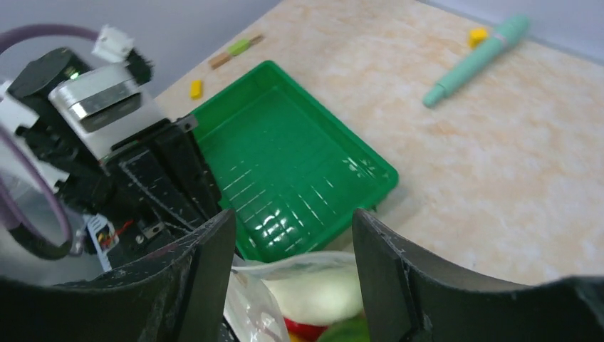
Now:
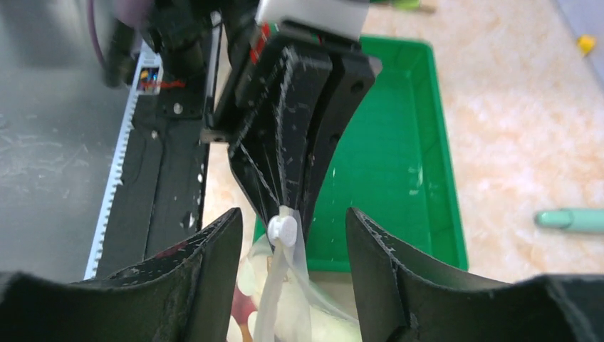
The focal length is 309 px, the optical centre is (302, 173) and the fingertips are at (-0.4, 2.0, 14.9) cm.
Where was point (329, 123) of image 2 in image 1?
[186, 173]
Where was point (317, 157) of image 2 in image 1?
[196, 195]
